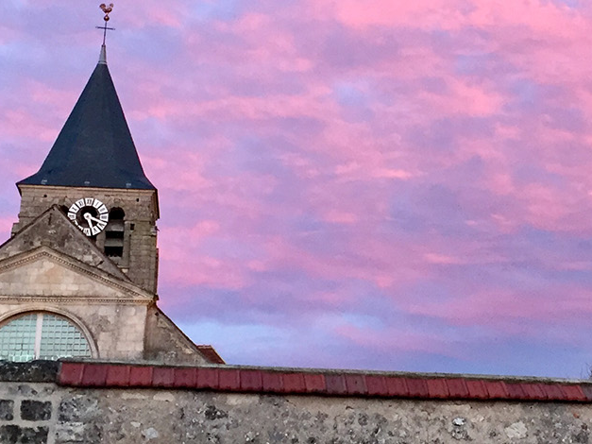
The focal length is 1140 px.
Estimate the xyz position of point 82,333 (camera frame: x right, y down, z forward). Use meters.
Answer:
(-4.60, 2.44, 26.36)

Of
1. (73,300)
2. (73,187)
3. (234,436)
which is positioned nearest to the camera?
(234,436)

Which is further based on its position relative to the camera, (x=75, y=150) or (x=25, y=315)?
(x=75, y=150)

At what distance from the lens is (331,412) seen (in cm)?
642

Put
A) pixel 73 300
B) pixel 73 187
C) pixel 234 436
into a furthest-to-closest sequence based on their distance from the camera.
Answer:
pixel 73 187 > pixel 73 300 > pixel 234 436

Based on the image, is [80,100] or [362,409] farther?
[80,100]

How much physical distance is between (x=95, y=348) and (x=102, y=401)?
65.7 feet

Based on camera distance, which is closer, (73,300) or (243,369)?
(243,369)

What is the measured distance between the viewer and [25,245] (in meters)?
29.5

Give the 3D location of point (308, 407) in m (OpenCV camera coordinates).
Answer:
(0.07, 1.03, 6.41)

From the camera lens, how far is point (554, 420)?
6561 millimetres

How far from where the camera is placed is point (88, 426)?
6287 millimetres

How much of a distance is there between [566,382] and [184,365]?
223 centimetres

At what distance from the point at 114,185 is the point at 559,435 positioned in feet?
112

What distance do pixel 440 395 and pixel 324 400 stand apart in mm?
654

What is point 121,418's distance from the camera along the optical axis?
20.7 ft

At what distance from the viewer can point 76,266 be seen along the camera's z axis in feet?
87.2

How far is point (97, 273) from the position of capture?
2639 cm

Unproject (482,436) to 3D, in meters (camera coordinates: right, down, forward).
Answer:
(1.07, 1.24, 6.49)

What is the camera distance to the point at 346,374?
657cm

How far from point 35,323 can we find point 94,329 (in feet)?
4.55

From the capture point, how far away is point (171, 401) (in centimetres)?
635

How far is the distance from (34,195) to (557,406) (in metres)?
34.6
